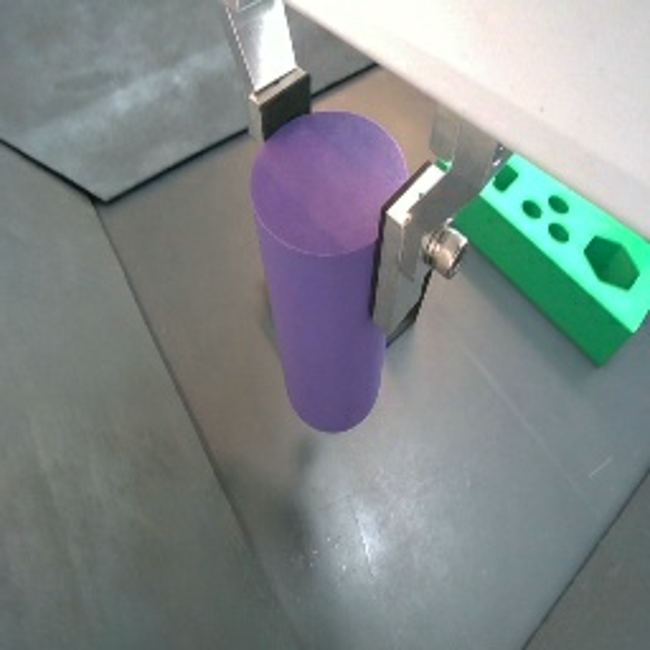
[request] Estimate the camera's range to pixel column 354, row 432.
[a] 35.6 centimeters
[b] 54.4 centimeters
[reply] [a]
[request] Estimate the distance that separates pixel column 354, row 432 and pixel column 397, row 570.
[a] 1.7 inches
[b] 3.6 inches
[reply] [b]
